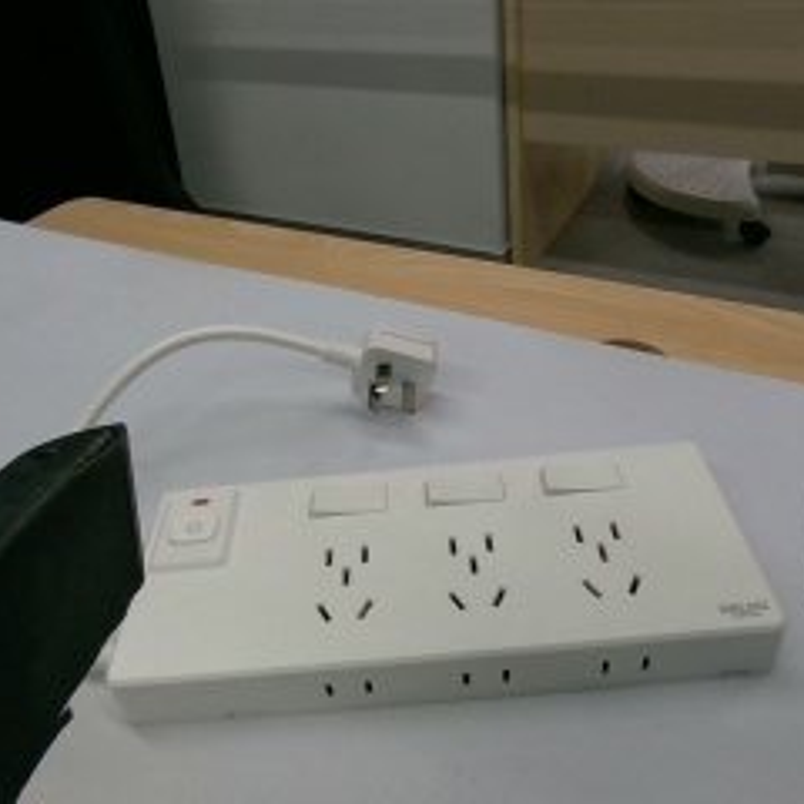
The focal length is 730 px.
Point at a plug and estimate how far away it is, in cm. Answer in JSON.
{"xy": [396, 366], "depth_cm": 33.8}
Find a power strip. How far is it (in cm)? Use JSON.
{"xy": [547, 574], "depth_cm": 24.2}
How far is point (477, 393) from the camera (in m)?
0.362
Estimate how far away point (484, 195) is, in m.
1.579
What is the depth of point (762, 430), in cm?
32.1
